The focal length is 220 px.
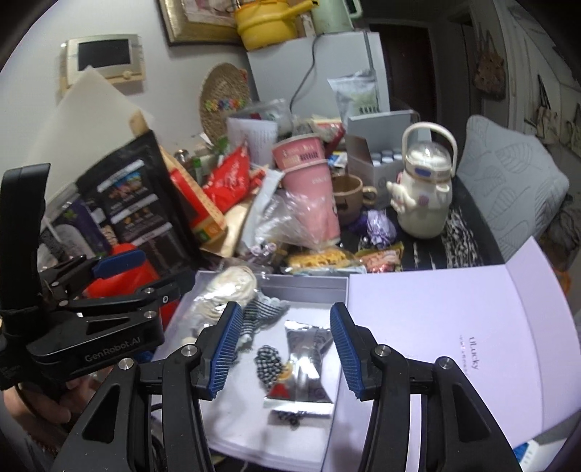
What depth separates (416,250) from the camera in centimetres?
33.9

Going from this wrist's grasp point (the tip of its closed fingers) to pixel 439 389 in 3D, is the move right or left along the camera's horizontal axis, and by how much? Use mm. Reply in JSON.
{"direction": "right", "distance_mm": 53}

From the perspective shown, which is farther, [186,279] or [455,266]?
[455,266]

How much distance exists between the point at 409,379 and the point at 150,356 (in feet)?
1.117

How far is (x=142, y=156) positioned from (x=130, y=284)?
0.563 feet

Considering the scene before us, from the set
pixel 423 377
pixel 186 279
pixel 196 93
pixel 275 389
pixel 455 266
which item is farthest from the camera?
pixel 196 93

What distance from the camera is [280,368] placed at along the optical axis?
0.735 ft

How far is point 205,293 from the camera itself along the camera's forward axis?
10.26 inches

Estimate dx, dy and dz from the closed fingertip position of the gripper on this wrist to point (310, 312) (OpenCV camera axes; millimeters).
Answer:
(32, 53, 169)

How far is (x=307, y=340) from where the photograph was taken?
229mm

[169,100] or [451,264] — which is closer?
[451,264]

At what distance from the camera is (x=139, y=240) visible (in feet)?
0.944

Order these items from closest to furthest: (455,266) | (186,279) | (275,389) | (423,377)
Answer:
(423,377)
(186,279)
(275,389)
(455,266)

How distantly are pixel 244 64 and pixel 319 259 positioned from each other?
981mm

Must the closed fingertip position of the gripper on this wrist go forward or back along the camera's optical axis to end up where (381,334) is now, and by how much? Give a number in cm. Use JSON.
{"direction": "forward", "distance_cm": 6.2}

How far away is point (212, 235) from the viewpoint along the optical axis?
315mm

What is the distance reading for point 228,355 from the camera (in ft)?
0.304

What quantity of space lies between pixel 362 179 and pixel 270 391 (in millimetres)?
394

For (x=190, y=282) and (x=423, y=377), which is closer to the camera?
(x=423, y=377)

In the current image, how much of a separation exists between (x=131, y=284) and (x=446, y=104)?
3762mm

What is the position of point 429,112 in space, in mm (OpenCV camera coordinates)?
(2231, -2093, 2465)

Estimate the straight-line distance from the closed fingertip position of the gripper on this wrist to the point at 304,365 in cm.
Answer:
10.3

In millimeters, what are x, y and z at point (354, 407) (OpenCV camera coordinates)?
(58, 136, 148)

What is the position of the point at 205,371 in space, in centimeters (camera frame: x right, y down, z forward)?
(-3.0, 4.6, 7.0)

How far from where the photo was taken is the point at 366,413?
0.459 feet

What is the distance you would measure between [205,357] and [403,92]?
12.601 feet

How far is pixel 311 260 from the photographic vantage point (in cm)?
30.3
